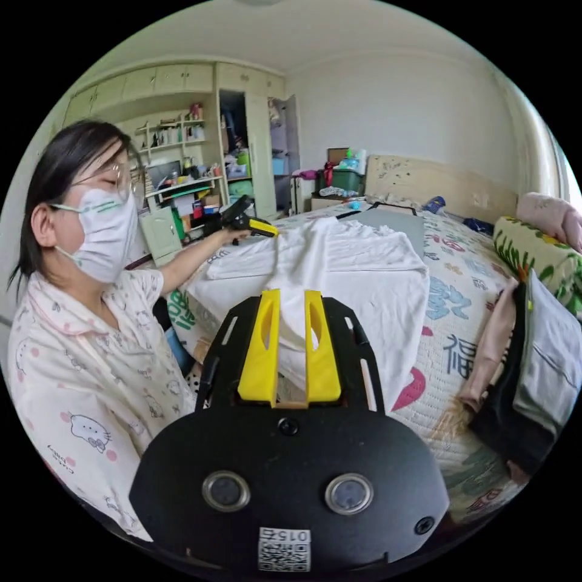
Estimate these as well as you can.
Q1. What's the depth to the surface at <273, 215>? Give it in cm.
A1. 322.1 centimeters

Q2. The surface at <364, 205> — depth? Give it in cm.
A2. 172.5 centimeters

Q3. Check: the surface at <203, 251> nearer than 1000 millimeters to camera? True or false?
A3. true

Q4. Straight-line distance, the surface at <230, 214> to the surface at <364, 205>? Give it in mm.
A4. 1750 millimeters

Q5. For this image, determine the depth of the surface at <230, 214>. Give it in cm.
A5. 58.9 centimeters

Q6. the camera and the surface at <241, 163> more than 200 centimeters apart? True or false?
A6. true

